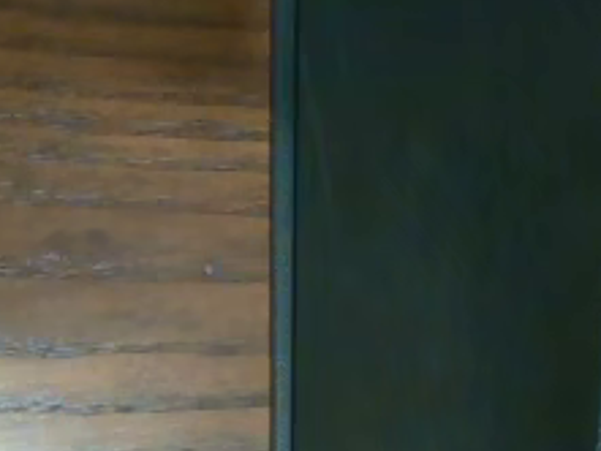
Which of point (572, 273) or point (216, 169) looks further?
point (216, 169)

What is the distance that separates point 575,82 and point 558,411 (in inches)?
1.22

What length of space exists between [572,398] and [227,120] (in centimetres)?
8.2

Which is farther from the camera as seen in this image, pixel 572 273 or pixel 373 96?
pixel 373 96

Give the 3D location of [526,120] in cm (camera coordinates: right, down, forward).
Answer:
(2.2, -1.0, 8.6)

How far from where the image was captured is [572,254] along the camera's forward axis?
8.0 cm

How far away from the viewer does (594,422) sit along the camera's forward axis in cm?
7.8

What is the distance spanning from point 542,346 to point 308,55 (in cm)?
7.1

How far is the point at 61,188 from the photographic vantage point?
0.138 metres

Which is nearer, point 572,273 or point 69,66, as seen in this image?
point 572,273

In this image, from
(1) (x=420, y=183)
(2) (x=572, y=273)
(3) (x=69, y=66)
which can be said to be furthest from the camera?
(3) (x=69, y=66)

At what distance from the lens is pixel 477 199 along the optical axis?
9.5cm

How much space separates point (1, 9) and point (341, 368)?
7.1cm

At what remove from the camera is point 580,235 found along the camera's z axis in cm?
7.8

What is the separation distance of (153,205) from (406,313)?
50 mm

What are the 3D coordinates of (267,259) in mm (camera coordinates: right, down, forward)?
(-5, 6, 153)

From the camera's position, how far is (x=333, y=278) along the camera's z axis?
0.135 metres

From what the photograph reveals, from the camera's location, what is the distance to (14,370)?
14.1 cm

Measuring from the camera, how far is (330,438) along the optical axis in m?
0.140

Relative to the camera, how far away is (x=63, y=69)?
135mm

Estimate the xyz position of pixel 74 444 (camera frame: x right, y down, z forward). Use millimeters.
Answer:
(-37, 36, 147)

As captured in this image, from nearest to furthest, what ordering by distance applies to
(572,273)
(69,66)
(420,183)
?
1. (572,273)
2. (420,183)
3. (69,66)
